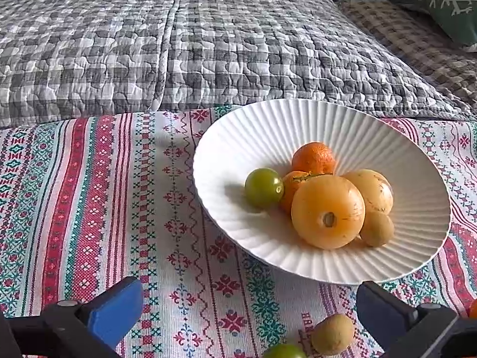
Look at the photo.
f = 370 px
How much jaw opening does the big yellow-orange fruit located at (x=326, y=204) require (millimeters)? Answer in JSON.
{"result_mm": 50}

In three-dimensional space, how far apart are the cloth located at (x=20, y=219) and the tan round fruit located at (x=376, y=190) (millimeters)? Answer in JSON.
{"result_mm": 284}

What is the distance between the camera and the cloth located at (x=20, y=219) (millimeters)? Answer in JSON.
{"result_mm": 264}

